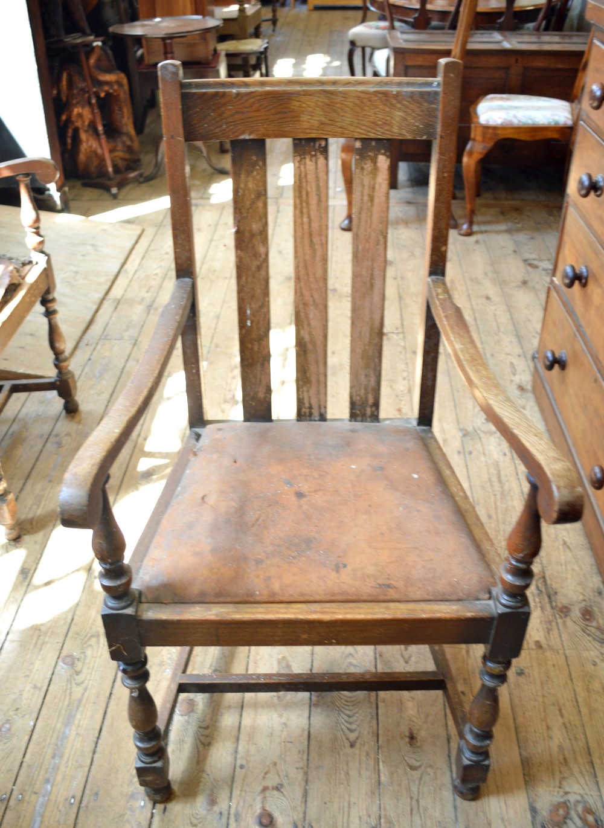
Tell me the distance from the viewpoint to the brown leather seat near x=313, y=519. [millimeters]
~1769 mm

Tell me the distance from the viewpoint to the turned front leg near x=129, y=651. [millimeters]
~1674 mm

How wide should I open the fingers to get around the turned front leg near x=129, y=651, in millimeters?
~46 mm

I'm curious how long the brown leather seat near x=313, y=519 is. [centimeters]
~45.2 cm

